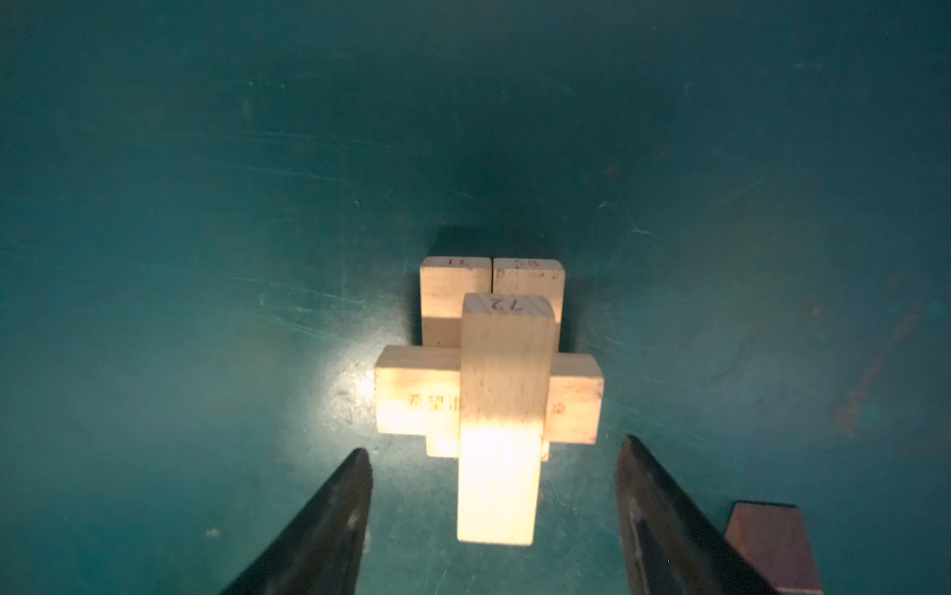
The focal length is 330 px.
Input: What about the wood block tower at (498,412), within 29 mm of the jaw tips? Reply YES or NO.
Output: YES.
